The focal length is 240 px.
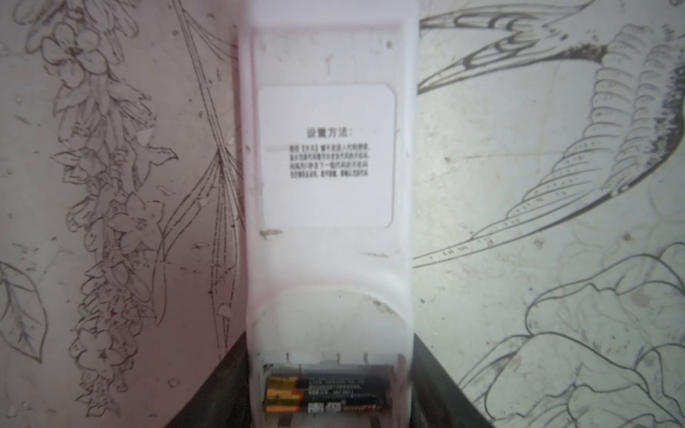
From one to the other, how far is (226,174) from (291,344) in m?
0.06

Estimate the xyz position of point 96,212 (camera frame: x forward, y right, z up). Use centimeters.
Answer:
(9.3, -9.0, -0.1)

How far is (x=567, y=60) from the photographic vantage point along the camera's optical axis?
0.09 meters

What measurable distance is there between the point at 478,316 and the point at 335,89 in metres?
0.10

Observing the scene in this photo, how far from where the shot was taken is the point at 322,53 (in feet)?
0.24

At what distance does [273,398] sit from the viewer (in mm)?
81

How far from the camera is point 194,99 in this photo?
0.291 feet

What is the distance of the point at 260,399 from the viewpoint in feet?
0.27

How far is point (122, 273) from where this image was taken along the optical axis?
95mm

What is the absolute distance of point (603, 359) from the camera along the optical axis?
0.10 metres

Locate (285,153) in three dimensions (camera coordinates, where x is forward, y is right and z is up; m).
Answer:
(0.075, -0.014, 0.016)

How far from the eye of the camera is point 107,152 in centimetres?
9.1

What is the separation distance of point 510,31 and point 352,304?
0.11 meters

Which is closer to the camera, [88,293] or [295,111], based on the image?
[295,111]

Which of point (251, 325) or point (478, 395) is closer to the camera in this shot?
point (251, 325)

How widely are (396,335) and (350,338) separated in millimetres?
15

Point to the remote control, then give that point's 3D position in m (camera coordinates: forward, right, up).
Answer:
(328, 167), at (0.076, 0.000, 0.012)
